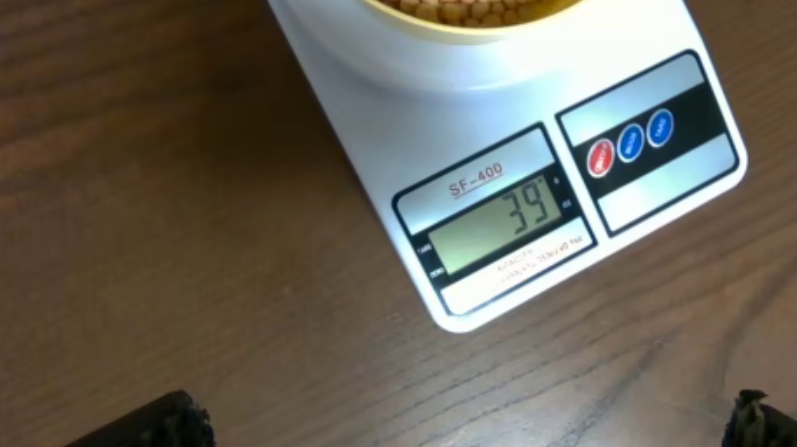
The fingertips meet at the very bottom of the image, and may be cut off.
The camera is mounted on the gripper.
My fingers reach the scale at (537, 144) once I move 0.025 m to the right, 0.005 m up and 0.148 m forward.
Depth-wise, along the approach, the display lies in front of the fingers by 0.136 m.
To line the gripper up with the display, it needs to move 0.018 m to the right.
